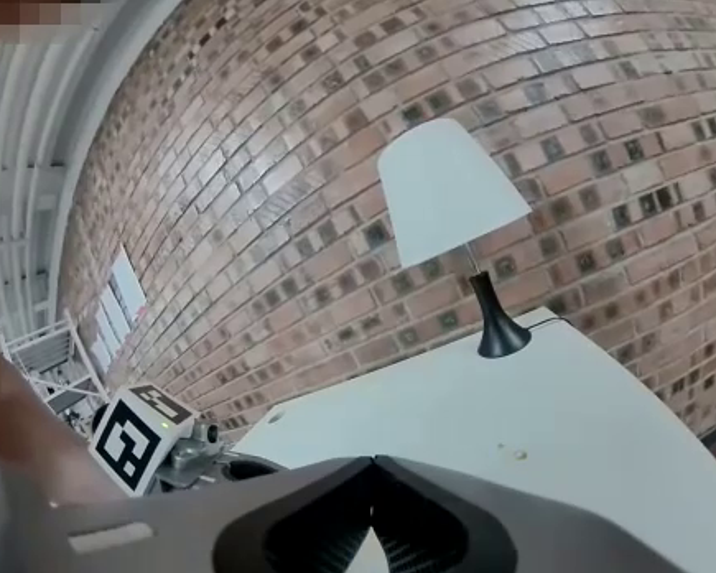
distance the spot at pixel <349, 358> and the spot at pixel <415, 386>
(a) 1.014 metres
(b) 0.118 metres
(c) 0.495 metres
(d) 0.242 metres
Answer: d
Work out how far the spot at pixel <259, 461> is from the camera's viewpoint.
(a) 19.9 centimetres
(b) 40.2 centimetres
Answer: a
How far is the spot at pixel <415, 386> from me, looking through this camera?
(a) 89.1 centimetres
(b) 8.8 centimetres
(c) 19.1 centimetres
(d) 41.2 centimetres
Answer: d
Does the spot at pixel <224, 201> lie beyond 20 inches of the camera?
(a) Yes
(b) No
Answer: a
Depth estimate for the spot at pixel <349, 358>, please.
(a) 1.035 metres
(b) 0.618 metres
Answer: b
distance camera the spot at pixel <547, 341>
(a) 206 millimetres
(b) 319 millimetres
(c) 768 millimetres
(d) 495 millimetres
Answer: b
